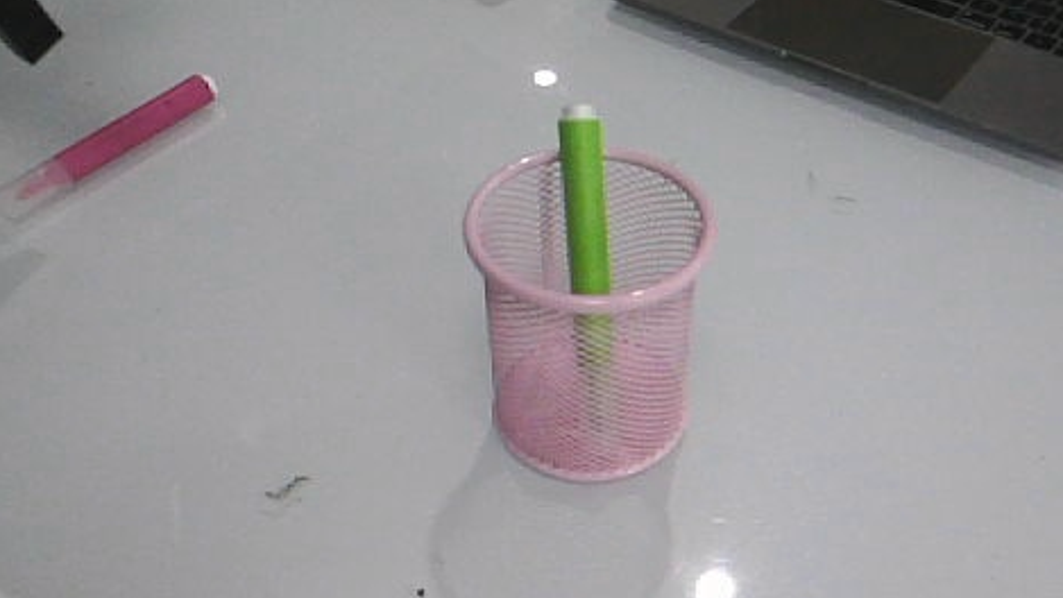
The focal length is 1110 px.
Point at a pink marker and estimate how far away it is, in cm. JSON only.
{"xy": [60, 173], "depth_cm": 55.2}
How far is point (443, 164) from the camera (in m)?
0.583
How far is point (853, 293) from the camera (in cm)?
52.6
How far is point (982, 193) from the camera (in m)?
0.578
